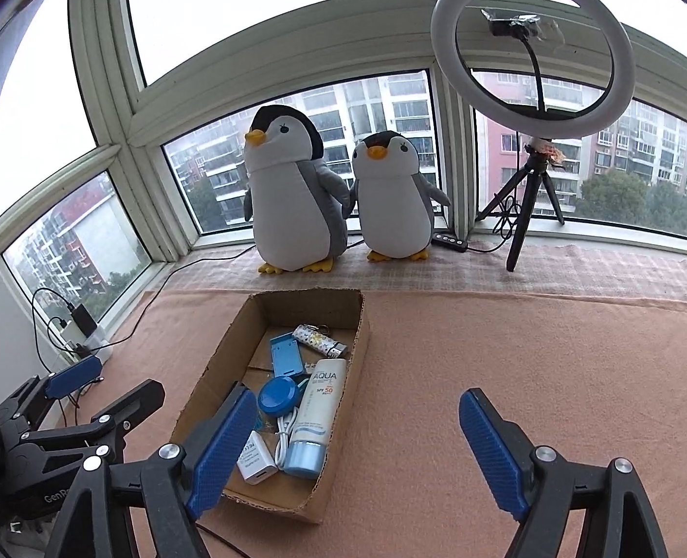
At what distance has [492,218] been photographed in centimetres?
53.3

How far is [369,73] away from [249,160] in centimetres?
25.0

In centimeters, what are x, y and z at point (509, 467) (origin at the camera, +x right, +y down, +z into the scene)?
(4.5, 5.1, 6.1)

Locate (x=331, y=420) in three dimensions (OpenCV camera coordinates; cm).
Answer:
(-1.3, 13.6, 27.0)

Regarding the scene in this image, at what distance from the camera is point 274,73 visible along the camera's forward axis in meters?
0.42

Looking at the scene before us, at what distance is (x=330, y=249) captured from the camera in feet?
1.74

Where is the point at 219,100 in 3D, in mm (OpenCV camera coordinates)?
(-239, -348, 471)

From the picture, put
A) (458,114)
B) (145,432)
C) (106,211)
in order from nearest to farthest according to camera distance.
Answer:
(145,432) < (458,114) < (106,211)

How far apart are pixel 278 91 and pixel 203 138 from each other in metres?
0.25

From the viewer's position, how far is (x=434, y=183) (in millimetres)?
537

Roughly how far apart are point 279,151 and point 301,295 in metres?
0.24

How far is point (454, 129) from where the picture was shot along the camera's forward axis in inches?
16.18

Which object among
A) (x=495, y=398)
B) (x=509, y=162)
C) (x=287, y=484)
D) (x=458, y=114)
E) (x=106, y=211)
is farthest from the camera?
(x=106, y=211)

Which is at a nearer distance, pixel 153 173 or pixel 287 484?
pixel 287 484

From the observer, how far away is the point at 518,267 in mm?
437

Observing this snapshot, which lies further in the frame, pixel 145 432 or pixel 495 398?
pixel 145 432

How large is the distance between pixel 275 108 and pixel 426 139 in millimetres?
271

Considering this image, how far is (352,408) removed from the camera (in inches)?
12.19

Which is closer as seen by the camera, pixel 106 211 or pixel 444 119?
pixel 444 119

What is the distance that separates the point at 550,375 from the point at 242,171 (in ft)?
2.29

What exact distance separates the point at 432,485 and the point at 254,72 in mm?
637

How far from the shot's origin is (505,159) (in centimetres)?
46.2

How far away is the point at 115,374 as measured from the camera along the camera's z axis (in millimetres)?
438
